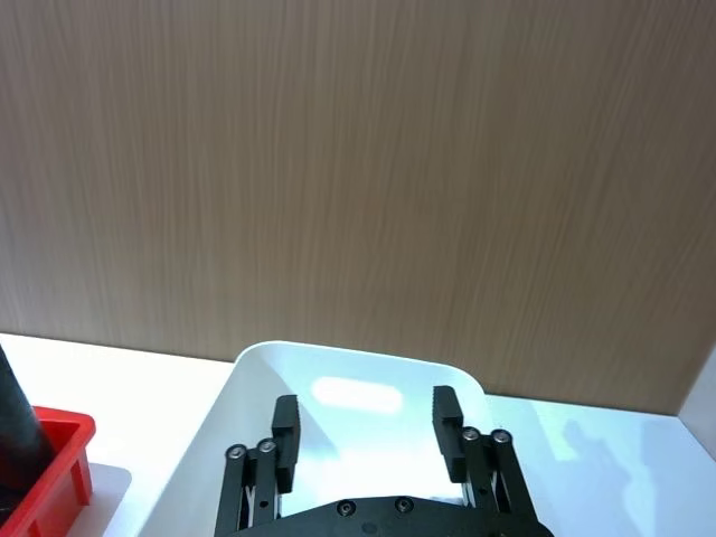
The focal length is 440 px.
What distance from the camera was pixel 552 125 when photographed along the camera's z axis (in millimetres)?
389

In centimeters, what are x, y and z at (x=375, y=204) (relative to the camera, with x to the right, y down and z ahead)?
(1.9, -6.3, 43.0)

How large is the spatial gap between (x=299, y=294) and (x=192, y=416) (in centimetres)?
16.2

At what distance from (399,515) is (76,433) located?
1.008 ft

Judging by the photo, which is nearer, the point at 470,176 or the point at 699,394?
the point at 470,176

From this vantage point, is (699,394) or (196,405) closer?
(196,405)

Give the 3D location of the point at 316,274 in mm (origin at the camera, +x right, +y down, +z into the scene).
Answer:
(-42, 6, 466)

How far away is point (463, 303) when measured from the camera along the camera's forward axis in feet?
1.540

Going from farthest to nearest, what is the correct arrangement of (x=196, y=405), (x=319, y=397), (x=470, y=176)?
(x=196, y=405) > (x=470, y=176) > (x=319, y=397)

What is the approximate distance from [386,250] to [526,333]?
0.182 metres

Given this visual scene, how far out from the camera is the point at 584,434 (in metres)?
0.474

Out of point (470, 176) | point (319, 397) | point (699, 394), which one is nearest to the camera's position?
point (319, 397)

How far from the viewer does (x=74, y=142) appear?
422mm

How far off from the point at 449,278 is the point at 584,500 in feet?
0.786

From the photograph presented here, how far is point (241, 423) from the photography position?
0.349 metres

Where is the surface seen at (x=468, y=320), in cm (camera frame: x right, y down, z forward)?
(12.2, 5.6, 47.8)

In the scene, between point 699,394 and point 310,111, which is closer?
point 310,111

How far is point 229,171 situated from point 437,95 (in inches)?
8.11

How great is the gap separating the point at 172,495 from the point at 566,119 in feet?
1.354

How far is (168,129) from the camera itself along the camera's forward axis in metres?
0.411

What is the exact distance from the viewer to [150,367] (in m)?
0.498

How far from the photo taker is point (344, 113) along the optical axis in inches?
15.59

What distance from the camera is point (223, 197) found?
43.6 cm
